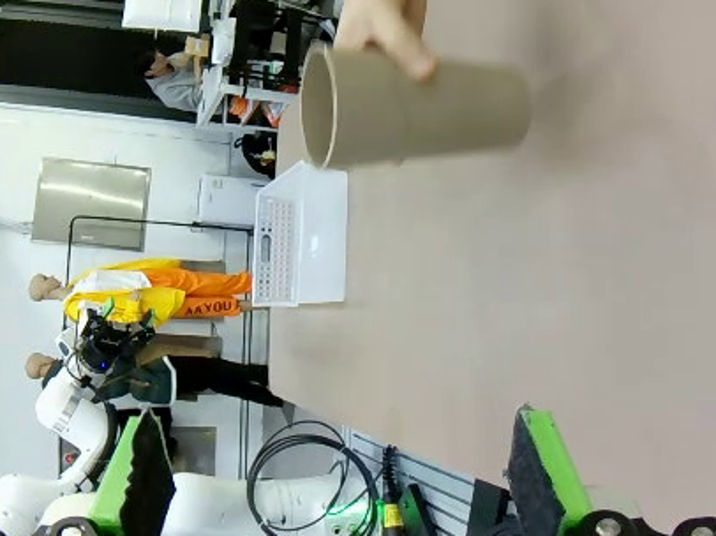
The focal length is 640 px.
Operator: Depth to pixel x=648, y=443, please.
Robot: 394 millimeters
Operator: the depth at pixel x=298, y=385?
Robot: 1103 millimeters
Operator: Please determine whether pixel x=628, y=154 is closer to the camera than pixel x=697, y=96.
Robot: no
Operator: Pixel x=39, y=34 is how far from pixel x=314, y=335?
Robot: 4292 millimeters
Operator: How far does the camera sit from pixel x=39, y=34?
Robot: 4157 millimeters
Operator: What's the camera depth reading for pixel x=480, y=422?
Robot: 589 millimeters
